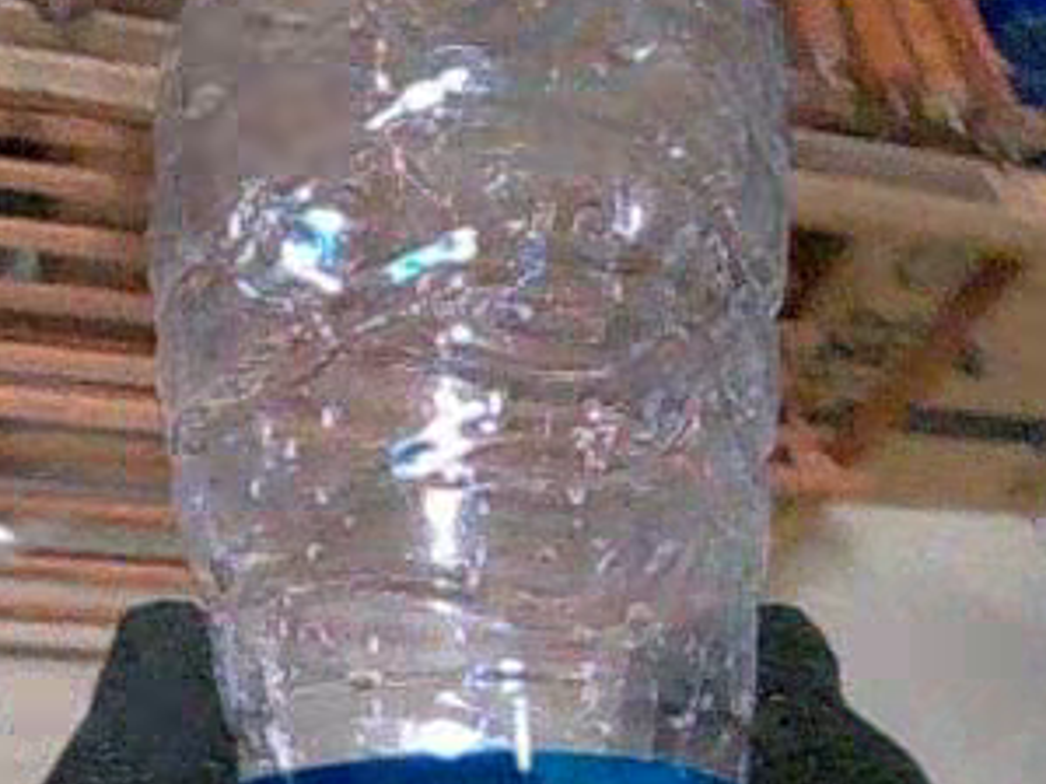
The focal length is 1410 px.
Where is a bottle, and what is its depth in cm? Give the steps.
Position in the image: (470, 127)
Opposite edges: (216, 625), (754, 624)
Apparent size = sqrt((754 - 216)**2 + (625 - 624)**2) = 538 px
Physical size ~ 3.1 cm
Distance = focal length * physical size / apparent size = 1410 * 3.1 / 538 = 8.1 cm
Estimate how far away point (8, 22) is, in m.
0.527
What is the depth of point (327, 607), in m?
0.076
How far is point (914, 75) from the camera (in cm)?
62.5
